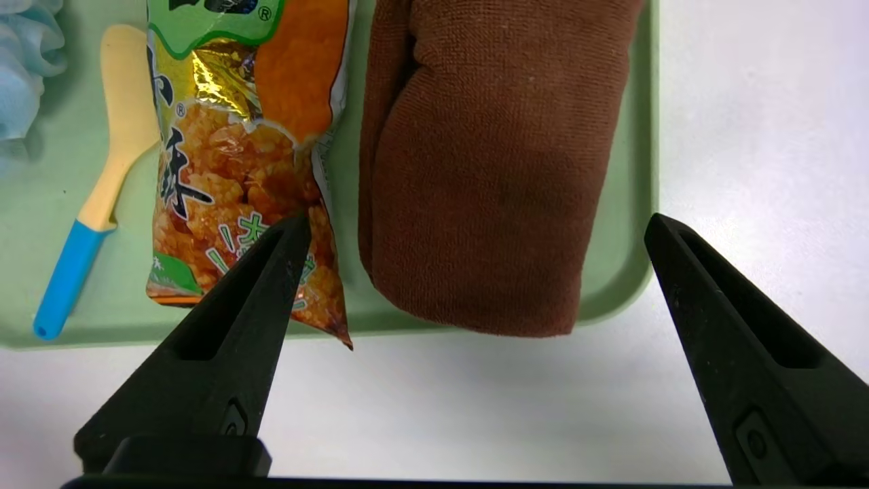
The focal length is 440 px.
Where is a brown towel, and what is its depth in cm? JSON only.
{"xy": [496, 80], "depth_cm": 12.2}
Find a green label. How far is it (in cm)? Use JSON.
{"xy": [170, 270], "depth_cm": 16.7}
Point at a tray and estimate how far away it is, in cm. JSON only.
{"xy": [116, 316], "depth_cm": 25.3}
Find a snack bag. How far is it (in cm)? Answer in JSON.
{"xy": [246, 55], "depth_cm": 14.1}
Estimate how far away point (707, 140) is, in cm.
17.6
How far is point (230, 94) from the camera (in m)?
0.140
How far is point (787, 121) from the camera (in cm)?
16.9
